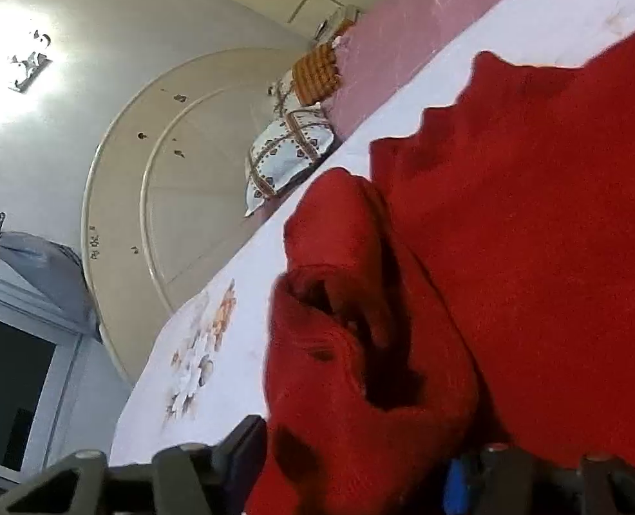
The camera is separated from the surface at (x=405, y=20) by 133.7 centimeters.
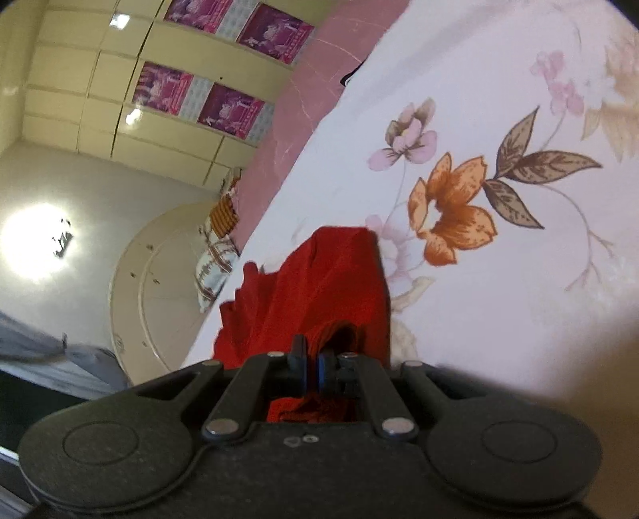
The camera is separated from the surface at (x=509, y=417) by 5.2 centimeters.
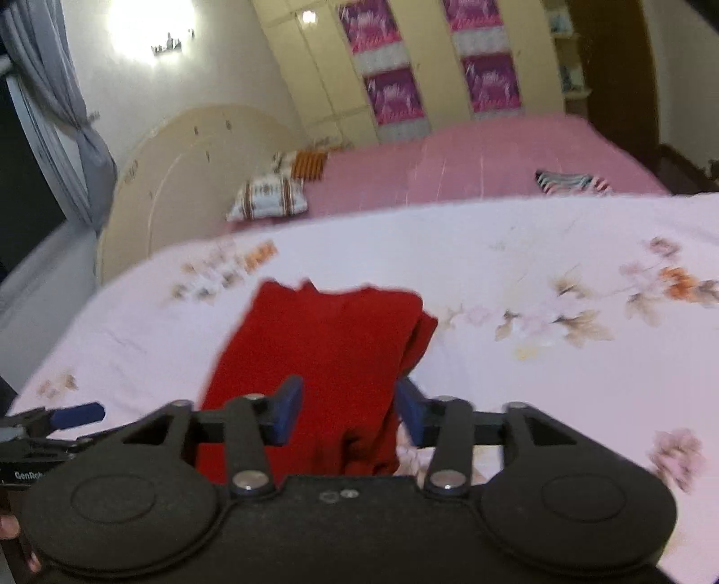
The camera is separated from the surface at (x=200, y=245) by 76.0 centimeters.
